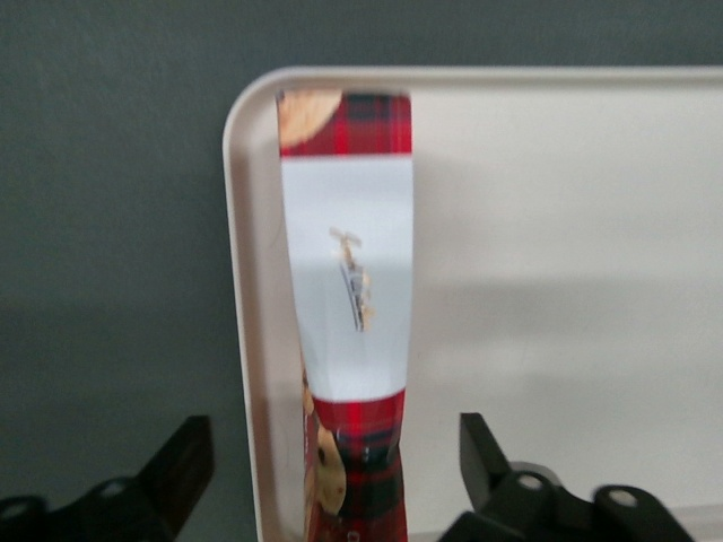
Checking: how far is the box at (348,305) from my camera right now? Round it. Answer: Approximately 13 cm
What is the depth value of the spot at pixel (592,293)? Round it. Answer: Approximately 23 cm
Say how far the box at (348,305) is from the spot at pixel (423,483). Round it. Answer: Approximately 16 cm
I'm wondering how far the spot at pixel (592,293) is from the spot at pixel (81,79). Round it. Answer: Approximately 26 cm
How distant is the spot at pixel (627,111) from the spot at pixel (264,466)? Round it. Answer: Approximately 26 cm
